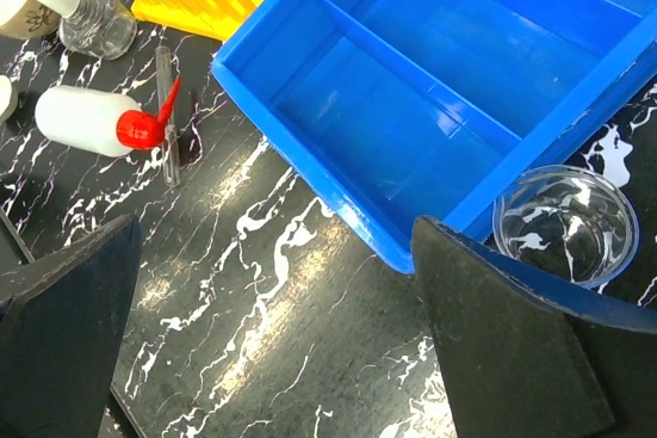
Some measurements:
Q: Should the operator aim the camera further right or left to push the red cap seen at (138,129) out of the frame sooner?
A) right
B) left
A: A)
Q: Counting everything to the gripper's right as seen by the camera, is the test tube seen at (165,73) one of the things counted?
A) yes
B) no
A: B)
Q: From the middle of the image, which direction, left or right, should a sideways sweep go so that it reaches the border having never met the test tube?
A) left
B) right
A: B)
